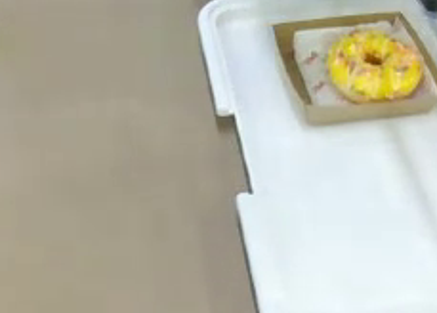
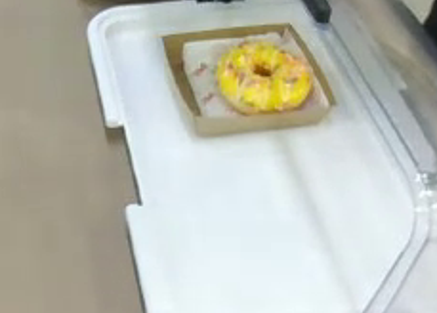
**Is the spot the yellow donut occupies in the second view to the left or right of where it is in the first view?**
left

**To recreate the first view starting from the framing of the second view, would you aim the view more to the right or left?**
left

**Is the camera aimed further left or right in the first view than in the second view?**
left

